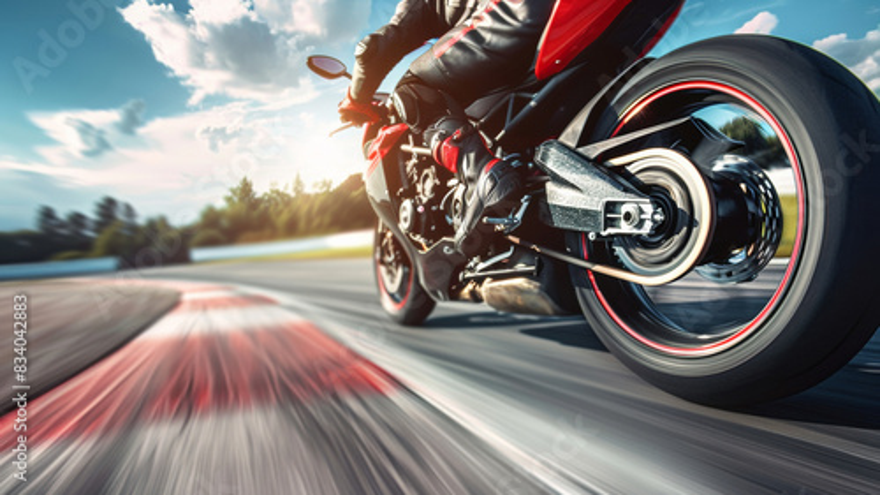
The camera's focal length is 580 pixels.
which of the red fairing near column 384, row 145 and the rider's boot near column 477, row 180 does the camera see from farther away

the red fairing

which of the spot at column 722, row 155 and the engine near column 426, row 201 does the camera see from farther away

the engine near column 426, row 201

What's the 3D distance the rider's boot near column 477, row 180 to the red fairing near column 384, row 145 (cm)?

59.4cm

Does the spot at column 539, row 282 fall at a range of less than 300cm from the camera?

yep

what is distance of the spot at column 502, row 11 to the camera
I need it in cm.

142.8cm

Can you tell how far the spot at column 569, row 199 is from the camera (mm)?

1380mm

